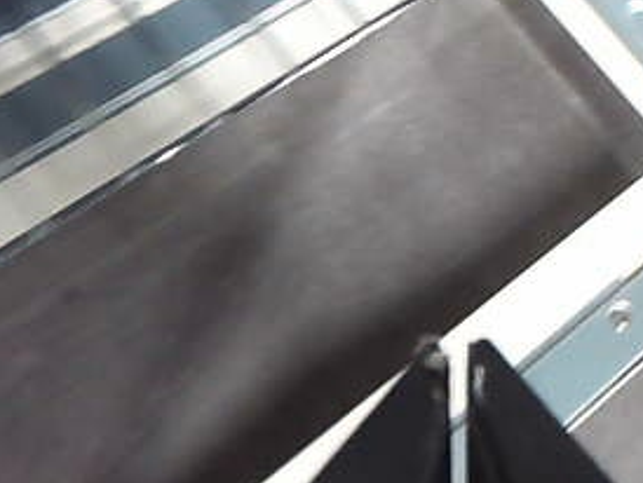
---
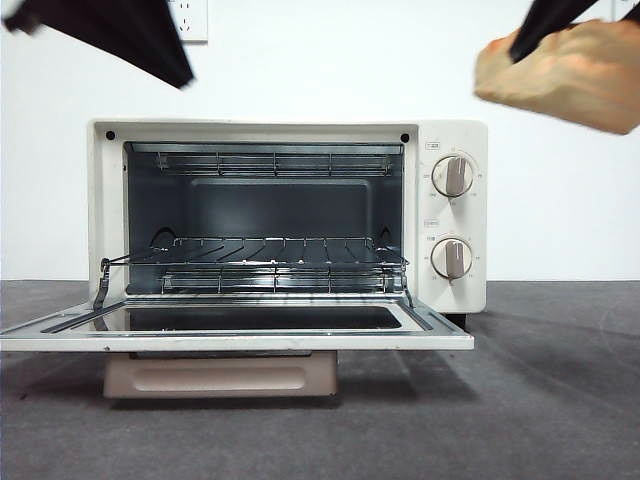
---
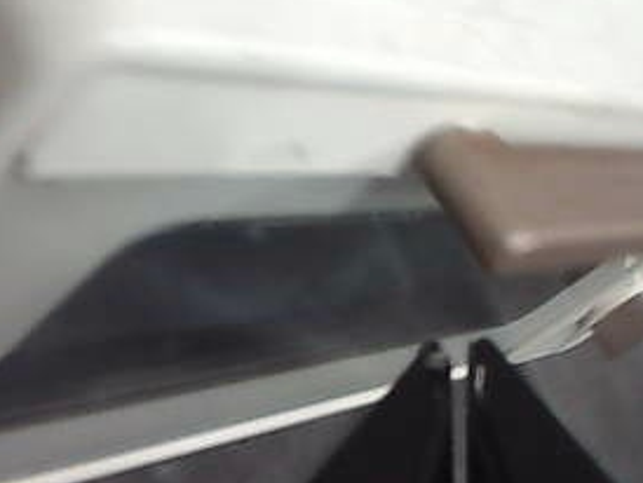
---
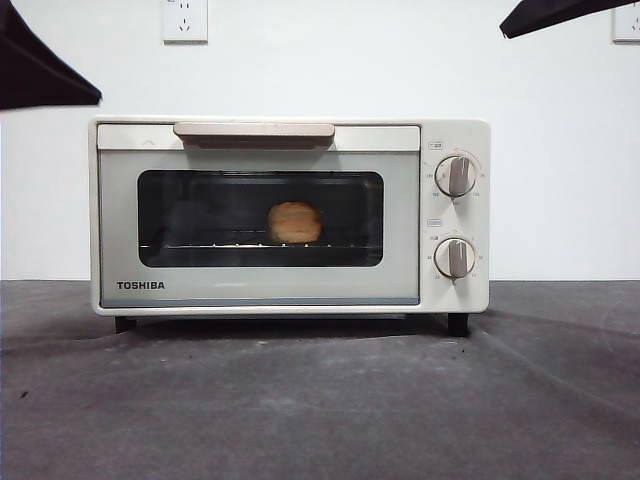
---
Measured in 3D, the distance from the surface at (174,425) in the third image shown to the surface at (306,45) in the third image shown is 18.2 centimeters.
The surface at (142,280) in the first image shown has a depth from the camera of 33.0 centimeters.
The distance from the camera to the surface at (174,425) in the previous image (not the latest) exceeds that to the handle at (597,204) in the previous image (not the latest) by 10.3 centimeters.
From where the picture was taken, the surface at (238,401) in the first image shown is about 32.3 centimeters away.
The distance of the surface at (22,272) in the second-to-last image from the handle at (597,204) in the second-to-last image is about 10.5 centimeters.
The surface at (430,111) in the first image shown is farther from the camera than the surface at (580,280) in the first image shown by 5.2 centimeters.
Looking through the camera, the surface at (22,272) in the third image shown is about 17.5 centimeters away.
